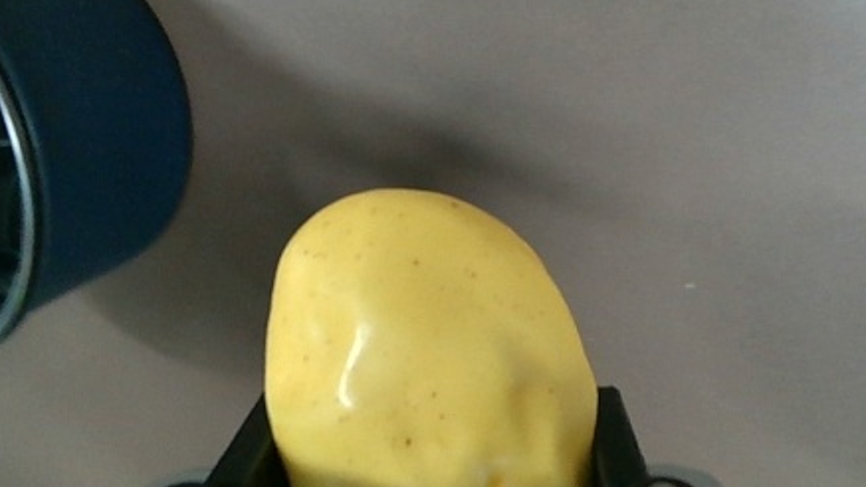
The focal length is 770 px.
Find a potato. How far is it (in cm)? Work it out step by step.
Position in the image: (433, 390)
Opposite edges: (268, 401), (595, 401)
Size in pixels = 595 - 268 = 327 px
Actual size ~ 5.8 cm
Distance from the camera = focal length * actual size / size in pixels = 770 * 5.8 / 327 = 13.7 cm
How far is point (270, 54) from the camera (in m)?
0.314
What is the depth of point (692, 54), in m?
0.261
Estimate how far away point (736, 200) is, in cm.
26.8
